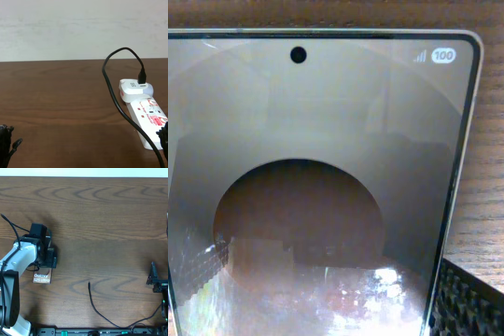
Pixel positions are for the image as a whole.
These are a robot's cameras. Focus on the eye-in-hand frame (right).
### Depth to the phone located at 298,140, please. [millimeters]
75

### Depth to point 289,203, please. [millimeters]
81

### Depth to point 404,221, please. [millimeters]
87

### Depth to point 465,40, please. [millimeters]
73

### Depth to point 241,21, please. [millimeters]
68

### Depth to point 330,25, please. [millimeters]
71

